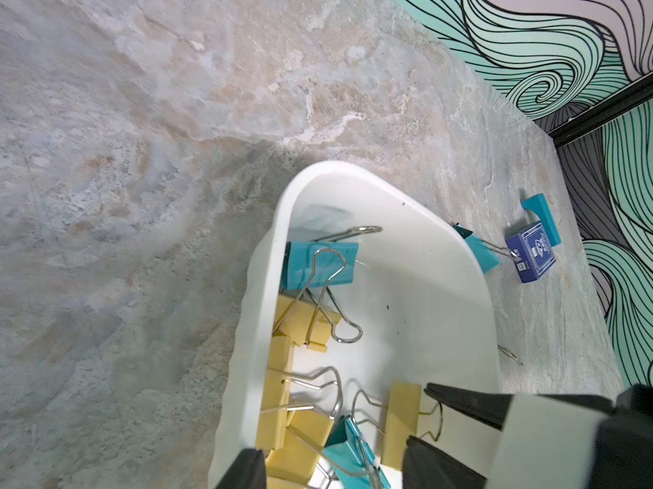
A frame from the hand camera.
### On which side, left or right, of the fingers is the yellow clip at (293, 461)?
left

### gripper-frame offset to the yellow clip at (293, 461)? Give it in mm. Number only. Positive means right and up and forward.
[-20, -58, 43]

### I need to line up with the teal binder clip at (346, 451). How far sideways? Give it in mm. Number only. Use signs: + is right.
8

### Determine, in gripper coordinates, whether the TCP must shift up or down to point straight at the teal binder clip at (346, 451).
down

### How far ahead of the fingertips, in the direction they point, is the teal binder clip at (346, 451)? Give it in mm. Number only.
60

